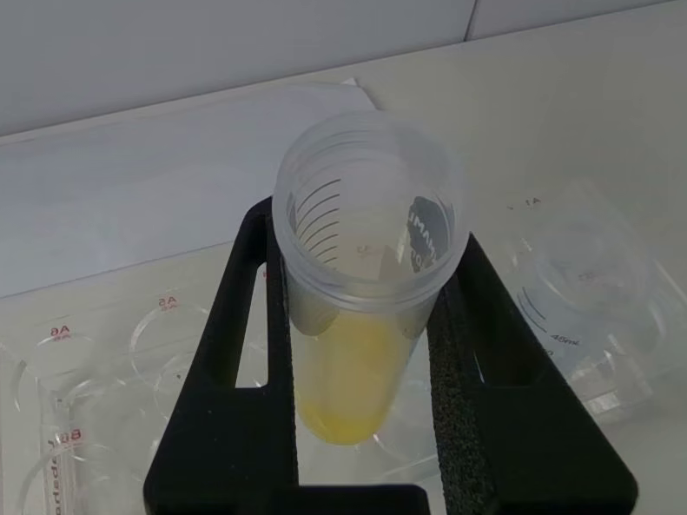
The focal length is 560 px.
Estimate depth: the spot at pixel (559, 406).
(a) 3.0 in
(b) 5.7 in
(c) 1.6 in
(a) 3.0 in
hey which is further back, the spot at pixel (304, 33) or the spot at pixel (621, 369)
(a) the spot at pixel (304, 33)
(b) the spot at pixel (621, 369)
(a) the spot at pixel (304, 33)
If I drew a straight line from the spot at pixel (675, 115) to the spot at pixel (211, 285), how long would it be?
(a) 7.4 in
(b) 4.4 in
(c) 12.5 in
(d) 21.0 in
(c) 12.5 in
